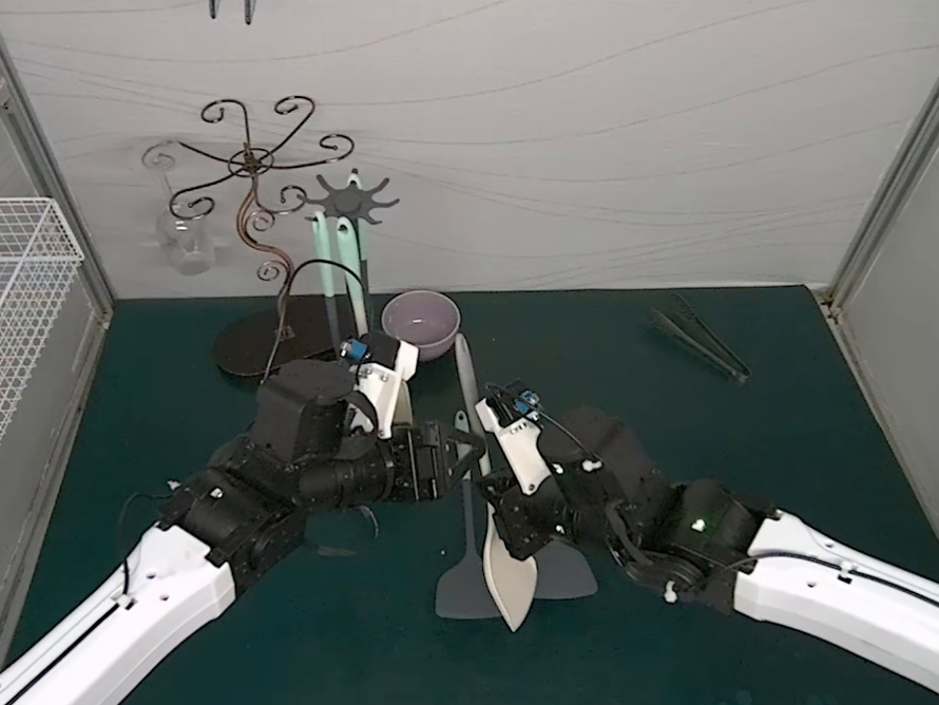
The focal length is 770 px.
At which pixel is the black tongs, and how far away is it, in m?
(722, 358), 1.159 m
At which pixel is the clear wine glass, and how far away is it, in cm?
(180, 237), 100.7 cm
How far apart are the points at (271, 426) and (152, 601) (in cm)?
14.5
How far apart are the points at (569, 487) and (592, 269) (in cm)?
68.1
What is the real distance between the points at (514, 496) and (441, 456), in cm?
7.4
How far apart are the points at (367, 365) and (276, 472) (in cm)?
13.2
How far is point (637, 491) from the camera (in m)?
0.565
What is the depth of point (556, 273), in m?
1.190
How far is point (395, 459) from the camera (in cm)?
65.3
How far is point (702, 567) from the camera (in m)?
0.529
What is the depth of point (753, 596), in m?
0.513
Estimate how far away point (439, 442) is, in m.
0.655
